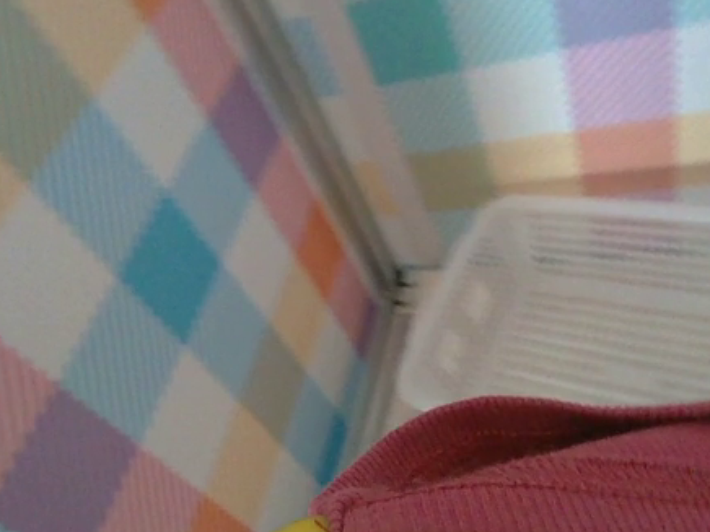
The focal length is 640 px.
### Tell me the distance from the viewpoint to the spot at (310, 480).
666 mm.

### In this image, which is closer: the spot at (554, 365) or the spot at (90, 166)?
The spot at (90, 166).

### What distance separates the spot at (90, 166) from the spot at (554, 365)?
468 mm.

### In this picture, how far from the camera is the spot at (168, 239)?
491 mm.

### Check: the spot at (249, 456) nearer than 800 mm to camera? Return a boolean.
True

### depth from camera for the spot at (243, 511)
554 mm.

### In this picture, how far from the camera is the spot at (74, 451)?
394 mm.

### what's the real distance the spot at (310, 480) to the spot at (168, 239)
319 mm.

